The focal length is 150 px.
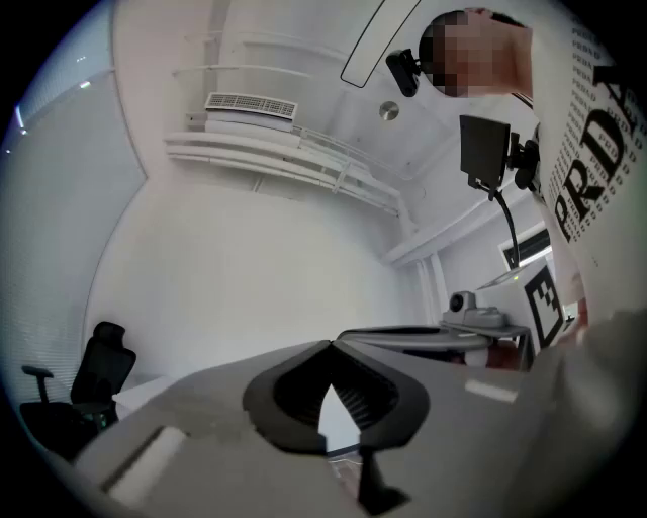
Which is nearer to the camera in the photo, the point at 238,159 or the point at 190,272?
the point at 190,272

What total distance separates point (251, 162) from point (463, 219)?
1.844 metres

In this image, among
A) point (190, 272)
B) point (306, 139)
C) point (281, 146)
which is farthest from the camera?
point (306, 139)

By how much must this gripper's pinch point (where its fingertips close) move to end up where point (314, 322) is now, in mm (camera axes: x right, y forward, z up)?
(-96, 1038, -440)

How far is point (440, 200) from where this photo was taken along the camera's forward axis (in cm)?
129.4

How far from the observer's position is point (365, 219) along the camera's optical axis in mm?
1805

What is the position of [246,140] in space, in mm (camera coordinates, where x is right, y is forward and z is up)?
(-684, 1019, 1026)

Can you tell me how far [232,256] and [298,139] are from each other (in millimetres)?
1152

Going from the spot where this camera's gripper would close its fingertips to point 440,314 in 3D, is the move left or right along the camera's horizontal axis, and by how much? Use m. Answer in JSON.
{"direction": "right", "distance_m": 1.030}

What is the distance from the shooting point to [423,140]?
4.070 ft

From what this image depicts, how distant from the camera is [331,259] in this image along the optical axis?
141.5cm

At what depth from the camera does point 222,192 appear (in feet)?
4.198

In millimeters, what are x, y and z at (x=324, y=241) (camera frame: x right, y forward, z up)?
(-20, 1463, 179)

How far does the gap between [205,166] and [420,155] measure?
2.472 metres

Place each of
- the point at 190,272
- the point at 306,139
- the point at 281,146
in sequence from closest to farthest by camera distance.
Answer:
the point at 190,272 < the point at 281,146 < the point at 306,139

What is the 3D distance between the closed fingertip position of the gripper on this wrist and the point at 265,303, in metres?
1.102

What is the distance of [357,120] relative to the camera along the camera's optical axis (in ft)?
3.913

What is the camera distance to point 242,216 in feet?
4.151

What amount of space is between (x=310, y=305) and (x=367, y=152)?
170.6 cm

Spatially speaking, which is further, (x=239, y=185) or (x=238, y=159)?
(x=239, y=185)

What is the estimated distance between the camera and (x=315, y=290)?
4.105 ft

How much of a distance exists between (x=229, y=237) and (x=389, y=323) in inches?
65.68

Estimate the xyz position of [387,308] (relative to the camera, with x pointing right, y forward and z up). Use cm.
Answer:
(62.0, 143.7, -48.8)

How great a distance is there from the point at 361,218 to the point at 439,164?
1100 mm

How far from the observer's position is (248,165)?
1.210 m

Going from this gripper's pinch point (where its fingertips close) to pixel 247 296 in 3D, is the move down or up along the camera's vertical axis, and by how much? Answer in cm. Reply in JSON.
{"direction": "down", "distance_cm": 22.4}
